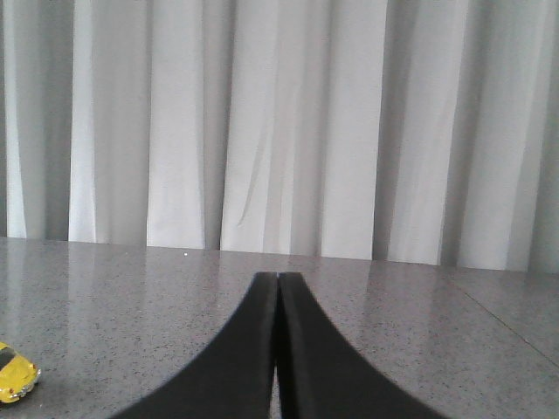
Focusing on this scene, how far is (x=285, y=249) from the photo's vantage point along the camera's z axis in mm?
775

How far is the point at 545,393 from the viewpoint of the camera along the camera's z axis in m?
0.39

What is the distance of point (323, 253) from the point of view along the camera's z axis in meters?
0.77

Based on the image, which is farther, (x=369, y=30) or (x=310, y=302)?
(x=369, y=30)

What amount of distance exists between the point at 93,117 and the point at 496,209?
70.3 cm

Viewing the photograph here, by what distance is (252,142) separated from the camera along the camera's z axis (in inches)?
28.66

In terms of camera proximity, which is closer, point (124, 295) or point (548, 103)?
point (124, 295)

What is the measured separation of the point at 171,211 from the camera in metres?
0.76

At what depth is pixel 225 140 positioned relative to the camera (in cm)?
75.8

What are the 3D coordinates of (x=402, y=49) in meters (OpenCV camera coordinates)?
(0.212, -0.253, 0.730)

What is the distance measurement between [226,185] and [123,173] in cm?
18.3

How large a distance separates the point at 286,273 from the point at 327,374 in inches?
1.82

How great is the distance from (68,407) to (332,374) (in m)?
0.33

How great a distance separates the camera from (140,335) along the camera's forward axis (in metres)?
0.44

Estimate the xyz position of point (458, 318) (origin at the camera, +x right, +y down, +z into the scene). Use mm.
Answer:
(230, 150, 547)

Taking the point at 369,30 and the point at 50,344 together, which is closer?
the point at 50,344

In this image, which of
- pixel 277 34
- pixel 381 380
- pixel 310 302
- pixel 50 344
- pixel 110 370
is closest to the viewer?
pixel 381 380

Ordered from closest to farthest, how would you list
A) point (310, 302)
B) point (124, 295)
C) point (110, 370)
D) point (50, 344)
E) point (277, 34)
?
point (310, 302), point (110, 370), point (50, 344), point (124, 295), point (277, 34)

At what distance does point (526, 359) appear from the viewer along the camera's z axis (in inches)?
17.85

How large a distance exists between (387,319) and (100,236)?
51.0 centimetres

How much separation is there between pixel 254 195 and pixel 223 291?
0.710 feet

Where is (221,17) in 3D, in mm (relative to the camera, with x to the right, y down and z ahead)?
(-91, -302, 716)

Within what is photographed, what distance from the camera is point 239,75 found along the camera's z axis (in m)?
0.71
